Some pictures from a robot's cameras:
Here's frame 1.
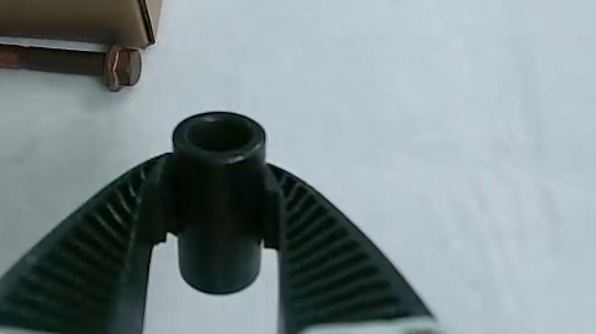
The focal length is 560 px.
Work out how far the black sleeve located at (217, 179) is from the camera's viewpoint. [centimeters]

11.8

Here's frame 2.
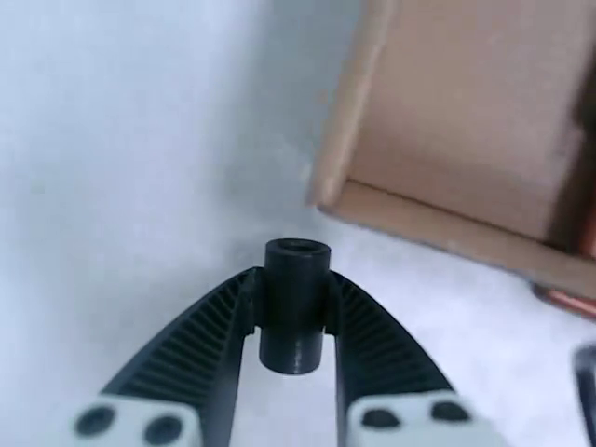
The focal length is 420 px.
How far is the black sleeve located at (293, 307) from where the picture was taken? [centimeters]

12.0

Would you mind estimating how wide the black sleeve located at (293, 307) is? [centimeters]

1.9

